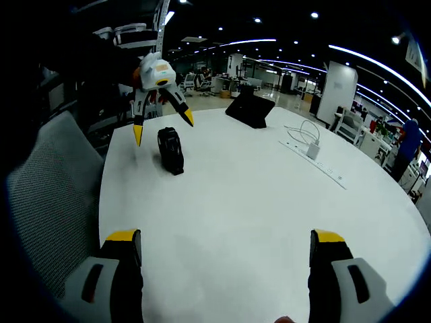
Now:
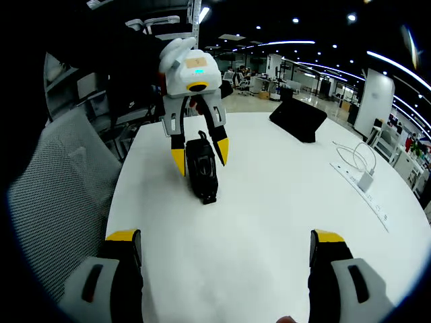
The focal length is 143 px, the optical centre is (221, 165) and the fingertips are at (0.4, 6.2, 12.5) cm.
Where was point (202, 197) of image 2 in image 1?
[173, 170]
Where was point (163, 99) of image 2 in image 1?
[135, 93]
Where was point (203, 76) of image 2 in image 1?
[166, 75]
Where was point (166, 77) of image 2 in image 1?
[141, 78]
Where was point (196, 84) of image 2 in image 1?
[162, 80]
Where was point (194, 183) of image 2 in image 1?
[164, 160]
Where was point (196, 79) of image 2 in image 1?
[162, 77]
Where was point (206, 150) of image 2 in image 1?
[173, 134]
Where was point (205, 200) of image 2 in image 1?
[174, 171]
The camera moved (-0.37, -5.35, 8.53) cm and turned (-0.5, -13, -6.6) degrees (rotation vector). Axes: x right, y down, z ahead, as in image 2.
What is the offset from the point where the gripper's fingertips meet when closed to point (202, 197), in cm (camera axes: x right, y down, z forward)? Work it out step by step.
In image 1: (173, 170)
Lens distortion: small
Corrected for the turn = (173, 170) rotated by (0.5, 13, 6.6) degrees = (207, 165)
Disparity in y = 165 - 197 = -32 px
Pixels from centre = 165 - 165 = 0 px
Depth = (focal length × move down - pixels from centre × move ahead) / disparity = (143 × (-5.35) - 0 × 8.53) / (-32) = (-765.05 - 0) / (-32) = -765.05 / (-32) = 23.9 cm
Right of the camera = (x - centre x) × depth / focal length = (202 - 221) × 23.9 / 143 = -3.2 cm
Down from the camera = (y - centre y) × depth / focal length = (197 - 165) × 23.9 / 143 = 5.3 cm
Offset = (right, down, depth) - fingertips = (-3.2, 5.3, 23.9) - (0.4, 6.2, 12.5) = (-3.6, -0.9, 11.4) cm
If I closed now, would that point be between the fingertips? no
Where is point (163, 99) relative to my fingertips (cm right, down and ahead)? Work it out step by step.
In image 1: (135, 93)
Lens distortion: too large to triangulate
Depth by eye ≈ 18.7 cm
Right of the camera ≈ -8.8 cm
Down from the camera ≈ -10.0 cm
Offset = (right, down, depth) - fingertips = (-8.8, -10.0, 18.7) - (0.4, 6.2, 12.5) = (-9.2, -16.2, 6.2) cm
If I closed now, would that point be between the fingertips? no
